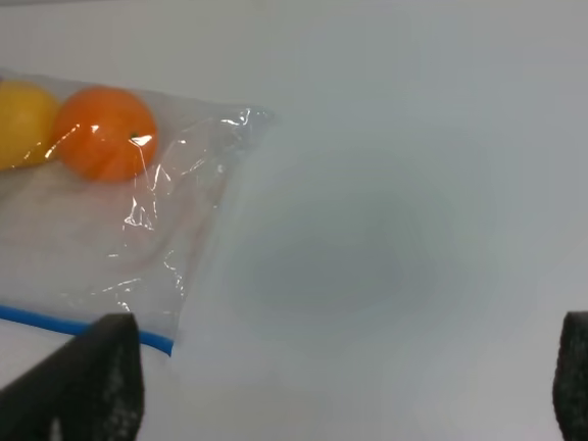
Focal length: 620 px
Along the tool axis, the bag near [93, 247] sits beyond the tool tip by 308 mm.
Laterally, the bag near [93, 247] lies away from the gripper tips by 163 mm to the left.
